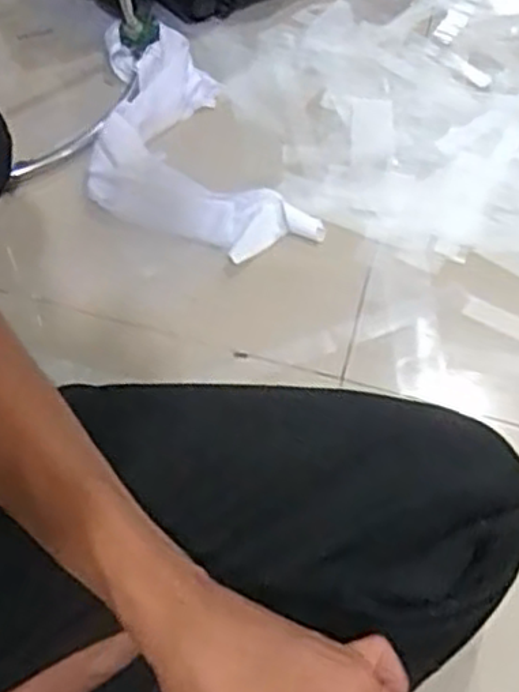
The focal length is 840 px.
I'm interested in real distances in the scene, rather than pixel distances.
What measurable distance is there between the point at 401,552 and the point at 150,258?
354mm

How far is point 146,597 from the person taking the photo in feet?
1.224

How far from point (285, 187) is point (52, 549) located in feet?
1.485

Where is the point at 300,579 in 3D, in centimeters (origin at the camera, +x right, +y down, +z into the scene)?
(2.1, 12.5, 48.0)

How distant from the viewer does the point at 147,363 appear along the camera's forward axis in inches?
26.66

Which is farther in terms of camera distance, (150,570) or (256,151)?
(256,151)

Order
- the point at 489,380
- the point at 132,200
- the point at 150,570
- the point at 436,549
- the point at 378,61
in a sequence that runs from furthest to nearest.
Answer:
the point at 378,61, the point at 132,200, the point at 489,380, the point at 436,549, the point at 150,570

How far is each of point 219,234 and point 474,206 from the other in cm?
23.2

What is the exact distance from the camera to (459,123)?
31.60 inches

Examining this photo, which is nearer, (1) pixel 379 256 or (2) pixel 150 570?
(2) pixel 150 570

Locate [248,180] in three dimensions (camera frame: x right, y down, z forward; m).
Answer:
(-0.010, -0.154, 0.771)

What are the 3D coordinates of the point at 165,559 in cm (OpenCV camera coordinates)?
(-4.3, 9.4, 39.0)

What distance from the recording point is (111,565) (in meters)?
0.380

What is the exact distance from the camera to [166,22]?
88.8 centimetres

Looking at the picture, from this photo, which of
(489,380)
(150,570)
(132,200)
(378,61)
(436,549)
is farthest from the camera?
(378,61)

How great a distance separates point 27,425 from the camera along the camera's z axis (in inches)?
16.07

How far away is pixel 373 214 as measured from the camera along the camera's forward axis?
2.466 feet

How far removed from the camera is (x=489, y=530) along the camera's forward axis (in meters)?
0.481

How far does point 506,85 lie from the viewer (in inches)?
33.25

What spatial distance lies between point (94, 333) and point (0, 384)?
0.281m

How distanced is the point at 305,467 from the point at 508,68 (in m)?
0.540

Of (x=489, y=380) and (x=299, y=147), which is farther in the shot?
(x=299, y=147)

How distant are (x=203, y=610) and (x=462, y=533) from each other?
174 millimetres
